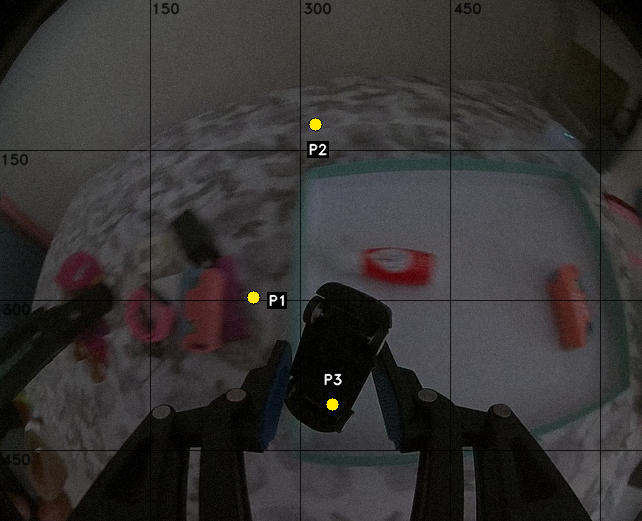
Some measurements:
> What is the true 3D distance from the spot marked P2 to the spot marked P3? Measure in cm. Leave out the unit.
31.8
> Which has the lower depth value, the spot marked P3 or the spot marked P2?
spot marked P3
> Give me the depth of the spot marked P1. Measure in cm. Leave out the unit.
21.5
